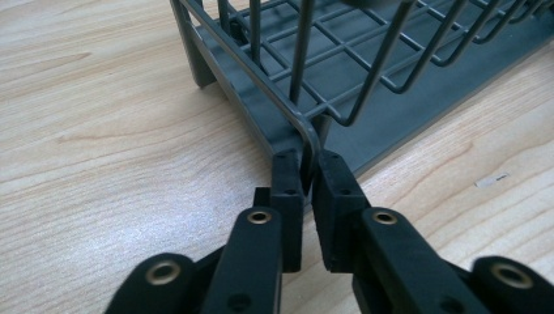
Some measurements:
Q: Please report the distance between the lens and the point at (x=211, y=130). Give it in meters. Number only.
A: 0.146
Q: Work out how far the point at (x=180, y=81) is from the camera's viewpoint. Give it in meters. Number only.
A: 0.161
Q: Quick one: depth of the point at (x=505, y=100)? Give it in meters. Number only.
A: 0.169
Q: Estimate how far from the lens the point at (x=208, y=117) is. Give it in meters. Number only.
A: 0.150
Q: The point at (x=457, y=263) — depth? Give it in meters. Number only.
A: 0.121
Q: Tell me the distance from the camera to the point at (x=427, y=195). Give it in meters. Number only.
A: 0.136
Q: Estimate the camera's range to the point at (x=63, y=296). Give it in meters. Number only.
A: 0.105
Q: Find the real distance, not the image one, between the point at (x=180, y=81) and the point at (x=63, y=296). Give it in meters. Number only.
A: 0.113
